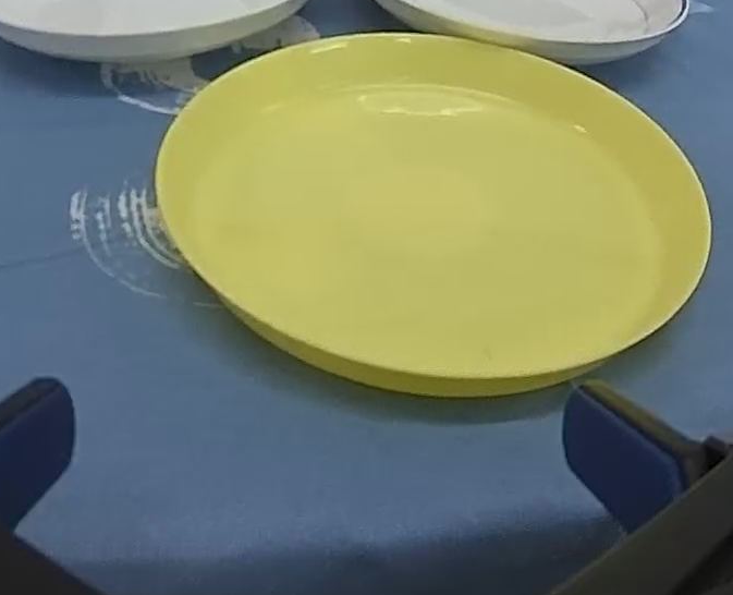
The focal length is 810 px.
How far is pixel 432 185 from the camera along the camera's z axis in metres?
0.285

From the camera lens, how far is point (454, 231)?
0.266m

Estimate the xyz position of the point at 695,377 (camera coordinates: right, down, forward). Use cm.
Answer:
(9.7, 2.6, 22.8)

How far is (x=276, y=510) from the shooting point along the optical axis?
19.0cm

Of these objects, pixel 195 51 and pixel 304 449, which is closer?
pixel 304 449

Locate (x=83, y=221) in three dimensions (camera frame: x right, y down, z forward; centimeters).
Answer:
(-9.5, -2.4, 26.0)

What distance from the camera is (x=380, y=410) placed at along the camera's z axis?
214 millimetres

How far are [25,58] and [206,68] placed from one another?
0.088 m

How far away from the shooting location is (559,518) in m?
0.193

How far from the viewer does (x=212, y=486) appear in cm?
19.3

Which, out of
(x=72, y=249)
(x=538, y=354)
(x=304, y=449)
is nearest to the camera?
(x=304, y=449)

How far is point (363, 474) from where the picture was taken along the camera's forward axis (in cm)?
20.0

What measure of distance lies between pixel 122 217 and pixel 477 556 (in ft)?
0.522

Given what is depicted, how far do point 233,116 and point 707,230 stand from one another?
172 mm

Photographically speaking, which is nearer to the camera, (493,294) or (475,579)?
(475,579)

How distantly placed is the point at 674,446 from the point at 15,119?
0.283m

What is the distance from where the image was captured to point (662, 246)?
26.0 cm

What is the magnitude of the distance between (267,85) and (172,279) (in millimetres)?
99

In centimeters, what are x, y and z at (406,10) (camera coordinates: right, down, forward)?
(1.8, -12.5, 34.0)

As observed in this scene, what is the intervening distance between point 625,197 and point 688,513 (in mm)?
220

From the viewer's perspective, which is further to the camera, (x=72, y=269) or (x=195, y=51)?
(x=195, y=51)

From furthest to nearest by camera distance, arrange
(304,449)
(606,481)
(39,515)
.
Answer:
(304,449), (39,515), (606,481)

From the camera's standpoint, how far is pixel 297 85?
311mm
